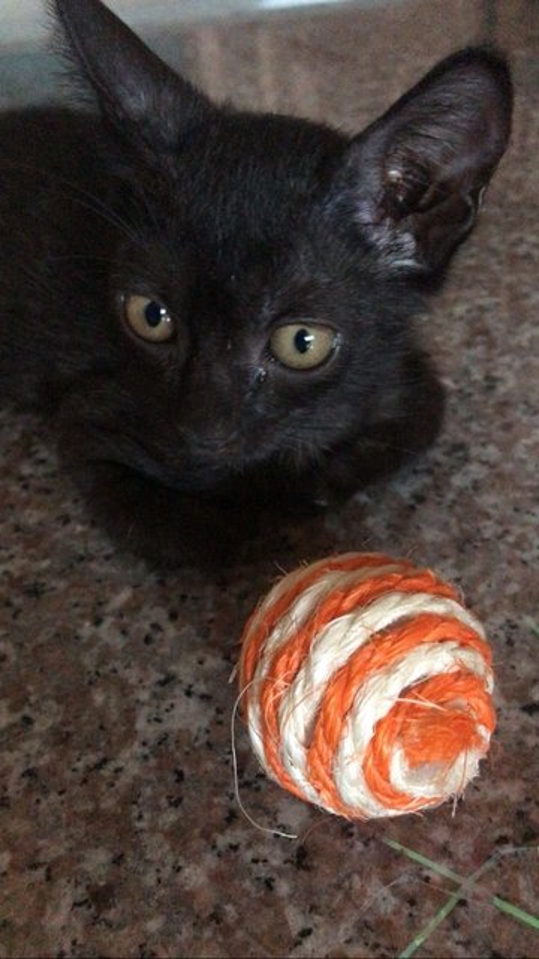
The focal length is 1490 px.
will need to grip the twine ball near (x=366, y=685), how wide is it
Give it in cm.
around 5.2 centimeters
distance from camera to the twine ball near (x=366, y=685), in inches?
around 11.1 inches
